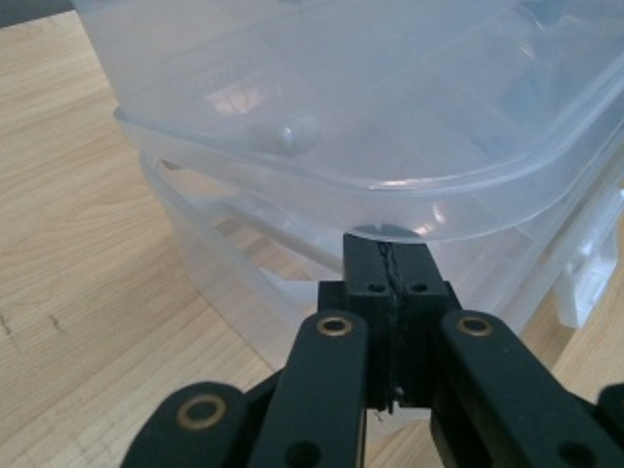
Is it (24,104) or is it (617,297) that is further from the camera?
(24,104)

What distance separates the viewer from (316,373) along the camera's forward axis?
0.062m

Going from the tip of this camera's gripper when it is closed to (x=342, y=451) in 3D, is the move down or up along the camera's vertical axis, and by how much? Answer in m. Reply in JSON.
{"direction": "down", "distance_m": 0.017}

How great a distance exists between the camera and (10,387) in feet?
0.768

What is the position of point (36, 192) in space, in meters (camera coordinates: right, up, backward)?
(-0.194, 0.030, -0.308)

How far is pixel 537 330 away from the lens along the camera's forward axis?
0.924ft

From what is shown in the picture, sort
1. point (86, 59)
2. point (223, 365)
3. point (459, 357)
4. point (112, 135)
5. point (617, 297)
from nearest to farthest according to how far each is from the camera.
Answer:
point (459, 357) < point (223, 365) < point (617, 297) < point (112, 135) < point (86, 59)

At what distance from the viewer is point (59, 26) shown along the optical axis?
1.368ft

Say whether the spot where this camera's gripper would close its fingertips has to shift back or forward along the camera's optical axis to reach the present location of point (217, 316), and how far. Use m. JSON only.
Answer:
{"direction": "forward", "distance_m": 0.155}

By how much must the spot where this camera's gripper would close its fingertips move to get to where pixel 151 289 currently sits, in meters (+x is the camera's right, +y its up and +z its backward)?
(-0.117, -0.028, -0.161)

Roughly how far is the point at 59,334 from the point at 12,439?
2.20 inches

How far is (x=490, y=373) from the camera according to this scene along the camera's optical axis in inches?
2.32

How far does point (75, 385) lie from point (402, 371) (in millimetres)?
221

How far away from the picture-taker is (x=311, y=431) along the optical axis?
0.051 meters

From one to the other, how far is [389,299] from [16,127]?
368 millimetres

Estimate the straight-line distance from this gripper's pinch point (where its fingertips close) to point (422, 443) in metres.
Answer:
0.170

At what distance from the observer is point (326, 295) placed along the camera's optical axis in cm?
9.2

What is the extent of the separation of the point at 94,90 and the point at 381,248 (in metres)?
0.363

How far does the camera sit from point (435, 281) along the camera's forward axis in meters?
0.083

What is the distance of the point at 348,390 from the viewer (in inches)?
2.28

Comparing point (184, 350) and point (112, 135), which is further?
point (112, 135)

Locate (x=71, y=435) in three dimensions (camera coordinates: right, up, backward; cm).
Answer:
(-12.3, -10.4, -22.3)

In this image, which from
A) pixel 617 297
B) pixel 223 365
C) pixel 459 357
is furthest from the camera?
pixel 617 297

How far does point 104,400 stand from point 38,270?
3.87 inches

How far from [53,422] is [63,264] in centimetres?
9.7

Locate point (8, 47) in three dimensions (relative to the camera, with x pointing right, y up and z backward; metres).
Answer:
(-0.270, 0.166, -0.391)

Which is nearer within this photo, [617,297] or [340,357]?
[340,357]
